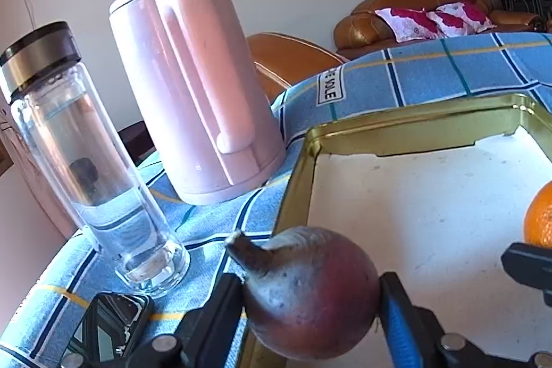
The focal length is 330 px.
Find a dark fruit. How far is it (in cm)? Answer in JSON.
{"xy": [310, 286], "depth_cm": 9.6}
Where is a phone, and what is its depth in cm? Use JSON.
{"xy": [109, 329], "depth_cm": 19.7}
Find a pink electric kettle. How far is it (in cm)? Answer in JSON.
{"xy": [183, 48], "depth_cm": 21.9}
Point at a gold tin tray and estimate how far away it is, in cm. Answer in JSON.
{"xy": [452, 123], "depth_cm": 25.3}
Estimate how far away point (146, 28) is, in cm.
22.6
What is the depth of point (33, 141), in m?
0.155
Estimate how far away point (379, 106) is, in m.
0.344
